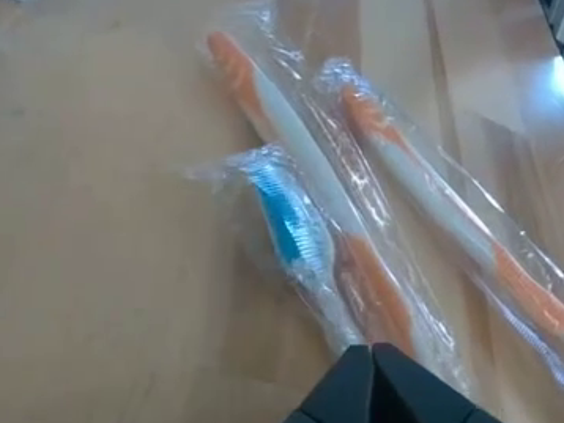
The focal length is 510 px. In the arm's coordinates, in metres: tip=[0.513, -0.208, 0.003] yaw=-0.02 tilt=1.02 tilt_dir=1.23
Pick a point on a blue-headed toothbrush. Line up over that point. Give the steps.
Blue-headed toothbrush: at (290, 238)
Going straight down, the gripper lands at: (338, 384)
Error right in the picture ≈ -0.019 m
Error up in the picture ≈ 0.032 m
Picture right, in the arm's axes = (cos(yaw), sin(yaw)) = (cos(-0.02), sin(-0.02)) = (1.000, -0.020)
Picture up, in the arm's axes = (-sin(yaw), cos(yaw)) = (0.020, 1.000)
Move = error right × picture right + error up × picture up = -0.019 × (1.000, -0.020) + 0.032 × (0.020, 1.000) = (-0.018, 0.032) m
Goal = tip + move = (0.513, -0.208) + (-0.018, 0.032) = (0.495, -0.176) m
Distance to move = √((-0.018)² + 0.032²) = 0.037 m
Lined up before the move (within 0.02 m)? 0.037 ≥ 0.02, so no
